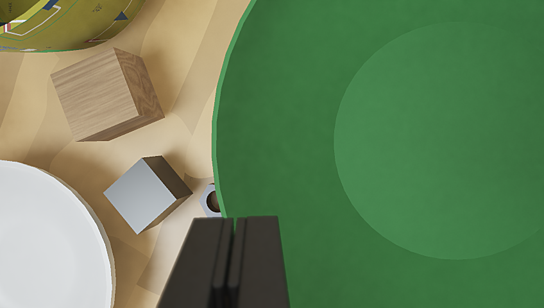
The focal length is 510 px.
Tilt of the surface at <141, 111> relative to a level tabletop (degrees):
90 degrees
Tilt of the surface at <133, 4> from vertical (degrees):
11 degrees
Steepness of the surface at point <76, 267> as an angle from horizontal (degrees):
0 degrees
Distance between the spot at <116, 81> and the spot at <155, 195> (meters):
0.064m
